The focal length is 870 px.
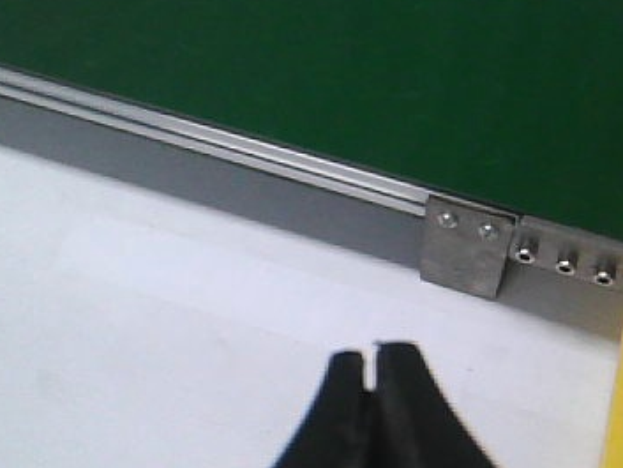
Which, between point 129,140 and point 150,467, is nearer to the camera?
point 150,467

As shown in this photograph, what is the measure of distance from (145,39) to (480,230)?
15.5cm

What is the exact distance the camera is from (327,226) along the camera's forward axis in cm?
38.9

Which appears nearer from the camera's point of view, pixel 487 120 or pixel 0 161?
pixel 487 120

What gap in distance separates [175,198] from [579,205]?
183 mm

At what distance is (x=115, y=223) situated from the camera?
396 millimetres

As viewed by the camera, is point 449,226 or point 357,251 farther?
point 357,251

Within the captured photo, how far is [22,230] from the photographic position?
397 mm

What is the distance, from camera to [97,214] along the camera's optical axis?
1.307 feet

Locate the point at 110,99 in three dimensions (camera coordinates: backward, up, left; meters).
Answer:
(-0.342, 0.052, 0.078)

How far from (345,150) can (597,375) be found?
0.456 ft

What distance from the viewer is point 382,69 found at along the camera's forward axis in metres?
0.34

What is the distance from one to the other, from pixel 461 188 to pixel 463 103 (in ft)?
0.12

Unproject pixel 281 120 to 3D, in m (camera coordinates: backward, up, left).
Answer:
(-0.331, 0.043, 0.011)

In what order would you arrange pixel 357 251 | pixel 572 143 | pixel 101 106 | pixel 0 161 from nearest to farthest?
pixel 572 143, pixel 101 106, pixel 357 251, pixel 0 161

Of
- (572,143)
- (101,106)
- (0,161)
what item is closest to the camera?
(572,143)

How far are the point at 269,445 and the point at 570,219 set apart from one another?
14.5 centimetres

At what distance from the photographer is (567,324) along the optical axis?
1.189 feet

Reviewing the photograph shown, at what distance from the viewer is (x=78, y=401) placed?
14.16 inches

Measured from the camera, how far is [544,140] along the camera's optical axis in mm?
321

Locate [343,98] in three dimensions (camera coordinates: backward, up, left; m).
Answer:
(-0.335, 0.053, -0.012)

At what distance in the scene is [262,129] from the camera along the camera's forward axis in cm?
33.0

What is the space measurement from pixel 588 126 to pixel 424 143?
63 millimetres
